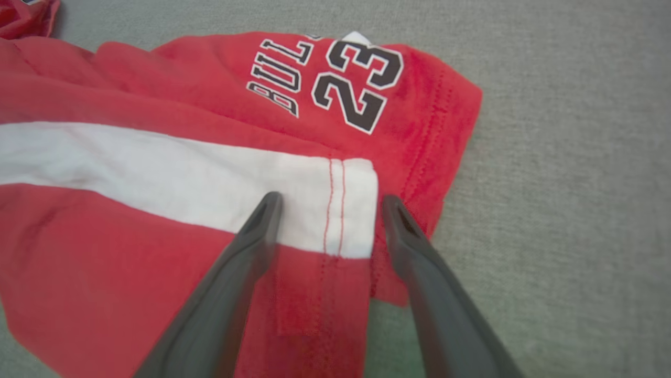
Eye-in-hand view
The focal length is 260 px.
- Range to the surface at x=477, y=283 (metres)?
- 0.092 metres
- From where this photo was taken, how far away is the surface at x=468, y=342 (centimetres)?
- 5.6 centimetres
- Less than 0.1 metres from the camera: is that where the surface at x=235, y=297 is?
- Yes
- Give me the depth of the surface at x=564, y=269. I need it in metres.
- 0.088 metres
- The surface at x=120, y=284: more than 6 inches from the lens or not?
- No
